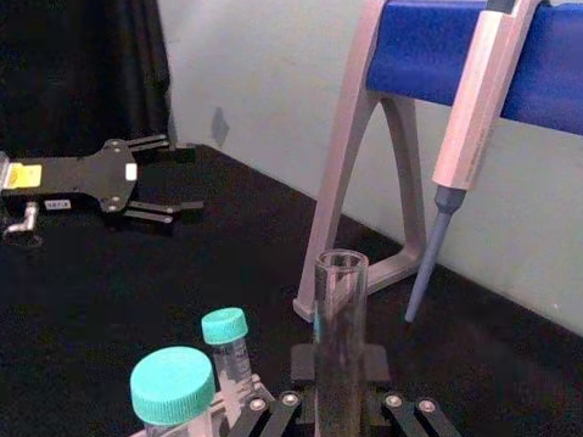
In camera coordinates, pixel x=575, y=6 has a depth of 25.0 cm.
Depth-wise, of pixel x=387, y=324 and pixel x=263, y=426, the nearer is pixel x=263, y=426.
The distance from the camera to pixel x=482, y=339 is 40.6 cm.
